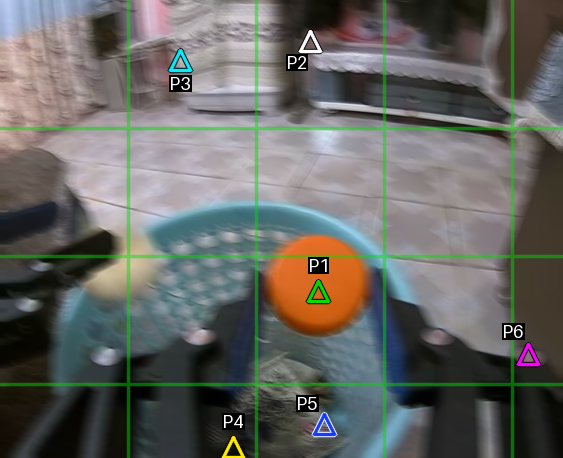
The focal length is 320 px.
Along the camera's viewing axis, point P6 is 0.060 metres out.
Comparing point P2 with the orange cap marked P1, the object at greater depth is point P2.
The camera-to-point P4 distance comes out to 0.248 metres.
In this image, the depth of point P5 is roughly 0.267 metres.
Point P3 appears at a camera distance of 1.805 metres.
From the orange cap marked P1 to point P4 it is 0.236 metres.
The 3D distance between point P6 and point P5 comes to 0.261 metres.
